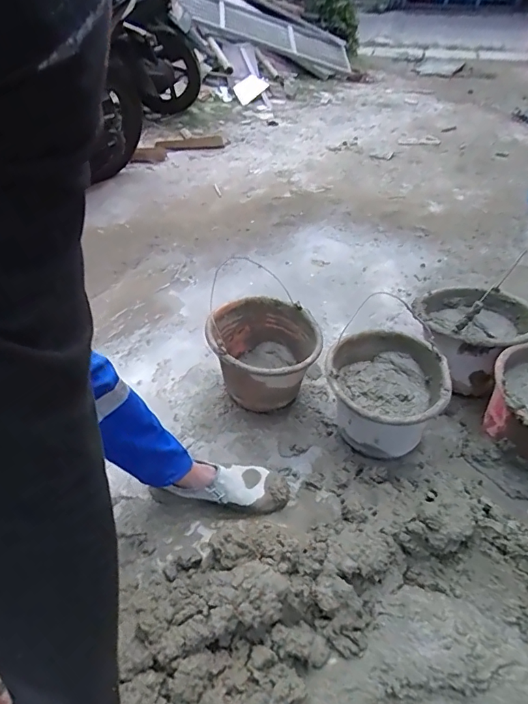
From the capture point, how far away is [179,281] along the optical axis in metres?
1.72

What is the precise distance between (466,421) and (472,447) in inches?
3.58

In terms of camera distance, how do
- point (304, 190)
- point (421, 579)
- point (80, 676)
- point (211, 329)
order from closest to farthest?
1. point (80, 676)
2. point (421, 579)
3. point (211, 329)
4. point (304, 190)

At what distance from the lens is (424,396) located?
1.03 metres

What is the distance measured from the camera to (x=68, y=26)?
0.544 ft

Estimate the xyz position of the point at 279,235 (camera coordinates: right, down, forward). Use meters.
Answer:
(0.063, -0.481, 1.913)

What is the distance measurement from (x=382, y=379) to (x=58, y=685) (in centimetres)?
90.8

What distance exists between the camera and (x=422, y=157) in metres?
2.51

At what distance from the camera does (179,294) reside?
165.5 centimetres

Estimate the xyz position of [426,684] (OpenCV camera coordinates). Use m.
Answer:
(0.255, 0.523, 0.732)

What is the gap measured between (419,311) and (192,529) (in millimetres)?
798

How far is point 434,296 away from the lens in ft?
4.43

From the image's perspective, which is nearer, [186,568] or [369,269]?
[186,568]

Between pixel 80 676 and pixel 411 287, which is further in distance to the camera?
pixel 411 287

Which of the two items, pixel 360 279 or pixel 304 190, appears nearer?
pixel 360 279

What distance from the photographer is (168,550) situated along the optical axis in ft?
3.00

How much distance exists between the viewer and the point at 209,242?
73.84 inches

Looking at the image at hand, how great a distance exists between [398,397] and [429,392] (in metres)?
0.07

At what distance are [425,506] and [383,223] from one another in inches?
57.57

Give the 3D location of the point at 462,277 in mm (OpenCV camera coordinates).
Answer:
(722, -271, 1689)

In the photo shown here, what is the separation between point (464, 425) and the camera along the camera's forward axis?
115.2 cm

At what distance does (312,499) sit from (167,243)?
4.253 feet

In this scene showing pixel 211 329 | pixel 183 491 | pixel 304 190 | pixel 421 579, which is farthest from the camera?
pixel 304 190
